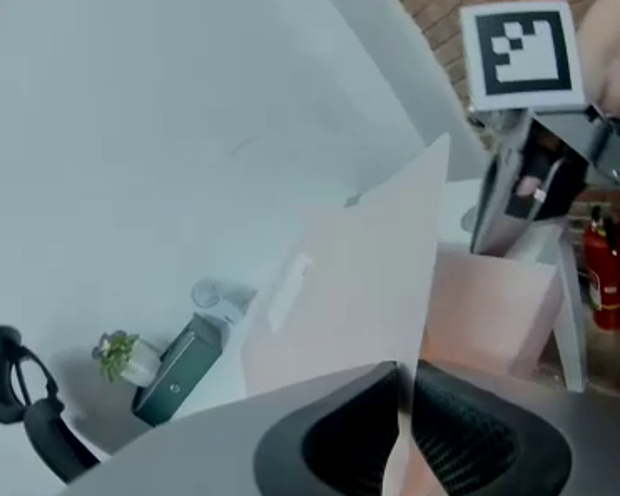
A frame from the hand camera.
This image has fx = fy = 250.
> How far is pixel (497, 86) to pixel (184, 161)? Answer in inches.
About 26.1in
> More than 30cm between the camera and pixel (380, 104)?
Yes
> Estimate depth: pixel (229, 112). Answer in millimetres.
About 618mm
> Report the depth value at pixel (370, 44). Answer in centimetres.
About 51.9cm
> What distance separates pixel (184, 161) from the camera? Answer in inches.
About 23.9in
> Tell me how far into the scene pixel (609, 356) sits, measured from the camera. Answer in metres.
About 0.381m
